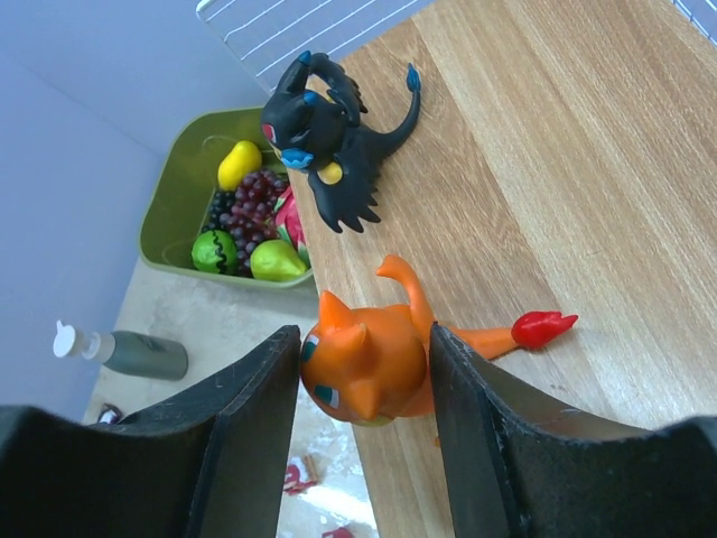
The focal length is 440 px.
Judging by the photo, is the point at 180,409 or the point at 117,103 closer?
the point at 180,409

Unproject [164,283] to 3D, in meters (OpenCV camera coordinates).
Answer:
(-0.413, 0.015, 0.892)

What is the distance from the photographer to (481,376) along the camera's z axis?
9.4 cm

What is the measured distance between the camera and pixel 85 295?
2.914 feet

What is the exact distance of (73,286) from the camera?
868 millimetres

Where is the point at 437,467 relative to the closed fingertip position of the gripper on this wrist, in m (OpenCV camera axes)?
(0.028, 0.054, 0.015)

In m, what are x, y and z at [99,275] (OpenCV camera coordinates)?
(-0.560, -0.001, 0.912)

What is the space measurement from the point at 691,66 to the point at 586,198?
0.217 feet

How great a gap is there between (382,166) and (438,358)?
0.123 m

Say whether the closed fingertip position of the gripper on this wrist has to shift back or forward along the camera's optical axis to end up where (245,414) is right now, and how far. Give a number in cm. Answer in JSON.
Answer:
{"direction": "back", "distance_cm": 6.8}

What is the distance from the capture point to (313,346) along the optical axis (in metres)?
0.138

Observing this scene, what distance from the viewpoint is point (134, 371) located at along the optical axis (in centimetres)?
71.6

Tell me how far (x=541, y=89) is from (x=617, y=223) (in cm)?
7.2

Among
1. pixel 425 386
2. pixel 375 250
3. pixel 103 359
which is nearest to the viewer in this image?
pixel 425 386

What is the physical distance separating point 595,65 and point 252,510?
0.685 ft

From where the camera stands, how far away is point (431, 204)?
200 mm

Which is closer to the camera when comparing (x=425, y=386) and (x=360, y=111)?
(x=425, y=386)

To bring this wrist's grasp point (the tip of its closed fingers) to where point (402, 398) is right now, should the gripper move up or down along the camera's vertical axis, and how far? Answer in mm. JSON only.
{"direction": "down", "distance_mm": 21}

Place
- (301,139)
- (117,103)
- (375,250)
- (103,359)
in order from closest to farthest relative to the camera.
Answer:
(301,139), (375,250), (103,359), (117,103)

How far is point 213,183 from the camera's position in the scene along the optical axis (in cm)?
80.9

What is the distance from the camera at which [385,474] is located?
0.171 metres

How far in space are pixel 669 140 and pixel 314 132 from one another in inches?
5.39

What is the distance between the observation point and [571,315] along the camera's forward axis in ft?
0.529

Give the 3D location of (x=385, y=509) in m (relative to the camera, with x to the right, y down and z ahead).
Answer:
(0.007, 0.089, 0.167)

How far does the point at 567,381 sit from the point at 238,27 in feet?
0.741

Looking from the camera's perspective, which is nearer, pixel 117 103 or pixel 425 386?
pixel 425 386

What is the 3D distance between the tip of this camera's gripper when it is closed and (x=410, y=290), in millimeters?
33
